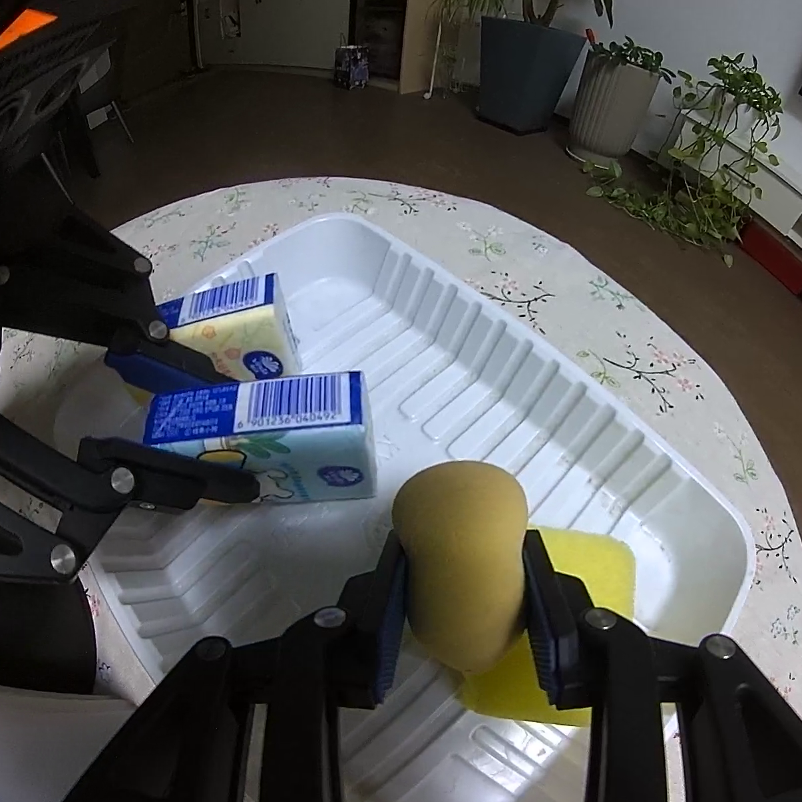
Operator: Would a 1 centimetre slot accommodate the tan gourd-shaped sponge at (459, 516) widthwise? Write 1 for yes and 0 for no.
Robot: 0
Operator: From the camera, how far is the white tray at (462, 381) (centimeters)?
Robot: 18.7 centimetres
